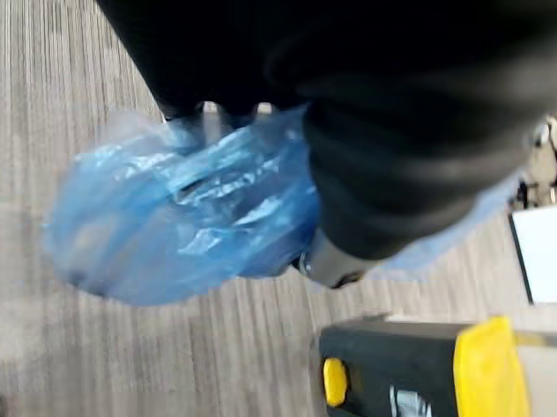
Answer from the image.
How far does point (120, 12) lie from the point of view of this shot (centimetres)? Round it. 7 centimetres or so.
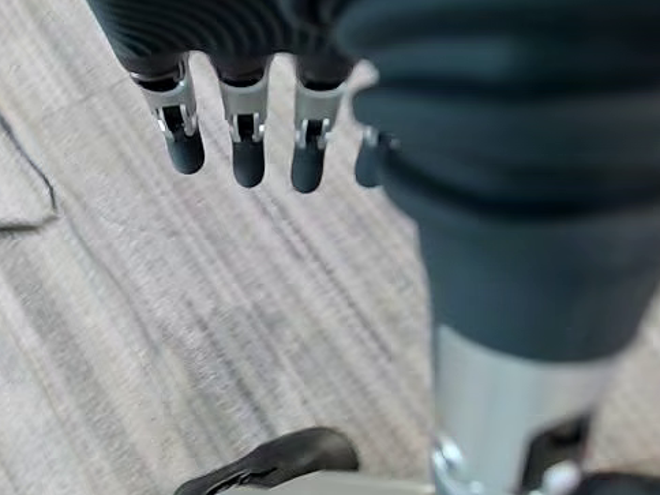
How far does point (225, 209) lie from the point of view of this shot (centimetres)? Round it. 45 centimetres or so.
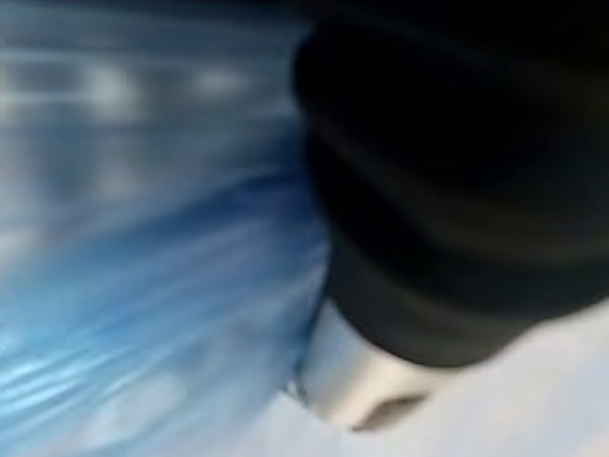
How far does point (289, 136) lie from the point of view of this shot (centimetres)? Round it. 10 centimetres or so.
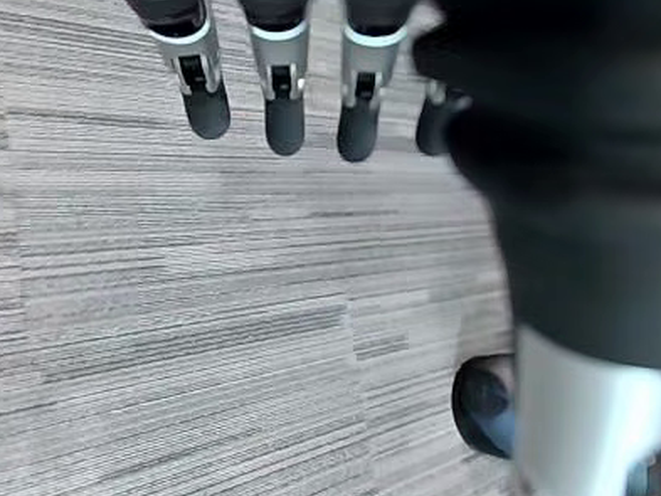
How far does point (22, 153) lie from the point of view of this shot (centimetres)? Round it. 57 centimetres or so.
